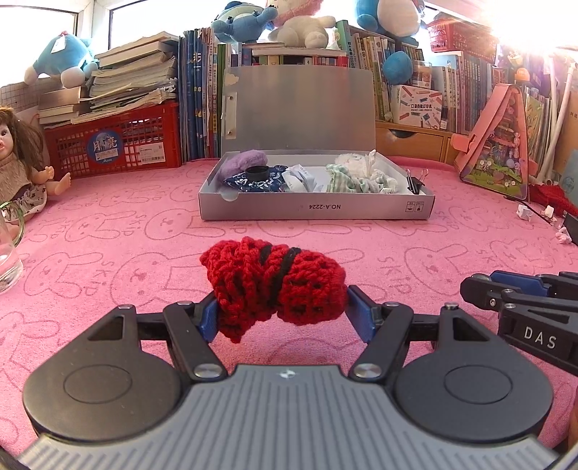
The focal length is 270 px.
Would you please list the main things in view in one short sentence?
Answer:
I can see a red knitted bundle, an open box of cloths, books, stuffed toys, a doll, a red basket and parts of a gripper.
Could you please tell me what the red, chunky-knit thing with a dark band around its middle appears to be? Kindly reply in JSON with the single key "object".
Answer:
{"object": "a bundle of red knitted fabric"}
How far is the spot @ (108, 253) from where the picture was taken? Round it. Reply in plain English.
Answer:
From where the picture was taken, the spot @ (108, 253) is about 0.25 m away.
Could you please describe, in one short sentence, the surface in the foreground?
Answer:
It is a surface covered with pink, patterned fabric.
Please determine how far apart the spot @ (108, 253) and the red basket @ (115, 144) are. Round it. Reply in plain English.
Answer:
The distance separating the spot @ (108, 253) and the red basket @ (115, 144) is roughly 0.38 m.
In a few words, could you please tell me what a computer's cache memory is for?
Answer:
Quick access to frequently used data
